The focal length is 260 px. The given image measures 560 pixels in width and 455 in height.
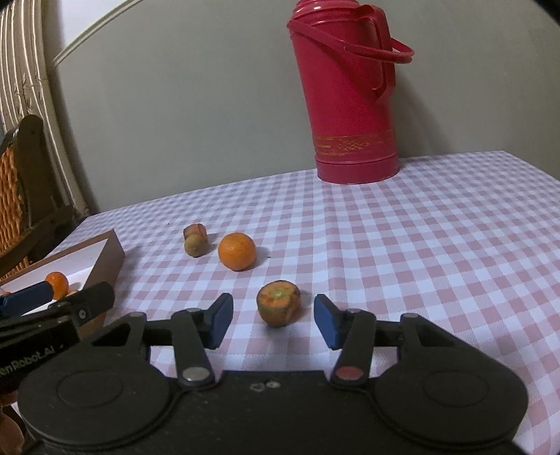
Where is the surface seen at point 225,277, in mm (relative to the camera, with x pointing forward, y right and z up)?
(255, -48, -41)

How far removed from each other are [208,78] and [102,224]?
421mm

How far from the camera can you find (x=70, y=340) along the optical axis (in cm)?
8.7

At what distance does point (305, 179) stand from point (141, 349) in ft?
1.405

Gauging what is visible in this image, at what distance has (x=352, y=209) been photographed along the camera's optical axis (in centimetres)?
32.3

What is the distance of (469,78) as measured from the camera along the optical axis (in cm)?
36.5

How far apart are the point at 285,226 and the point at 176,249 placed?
0.147 m

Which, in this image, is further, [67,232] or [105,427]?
[67,232]

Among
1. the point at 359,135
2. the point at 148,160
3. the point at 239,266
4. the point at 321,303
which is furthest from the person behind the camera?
the point at 148,160

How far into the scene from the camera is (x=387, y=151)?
0.373 meters

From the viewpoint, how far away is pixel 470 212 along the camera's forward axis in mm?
249

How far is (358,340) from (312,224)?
0.797 ft

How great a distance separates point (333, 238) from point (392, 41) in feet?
1.146

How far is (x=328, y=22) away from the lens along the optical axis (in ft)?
0.900

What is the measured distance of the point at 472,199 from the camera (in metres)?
0.272

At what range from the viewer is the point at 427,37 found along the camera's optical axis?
0.347m

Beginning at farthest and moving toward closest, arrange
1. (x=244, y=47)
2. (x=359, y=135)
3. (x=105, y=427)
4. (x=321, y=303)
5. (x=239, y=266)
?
(x=244, y=47), (x=359, y=135), (x=239, y=266), (x=321, y=303), (x=105, y=427)

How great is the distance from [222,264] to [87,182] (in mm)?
669

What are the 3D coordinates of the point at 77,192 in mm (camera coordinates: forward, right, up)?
(628, -604, 135)

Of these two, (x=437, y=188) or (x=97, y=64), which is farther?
(x=97, y=64)

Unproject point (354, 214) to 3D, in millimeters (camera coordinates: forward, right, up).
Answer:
(309, 98, 28)

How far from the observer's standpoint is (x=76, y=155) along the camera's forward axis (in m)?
0.603

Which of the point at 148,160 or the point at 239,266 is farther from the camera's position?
the point at 148,160
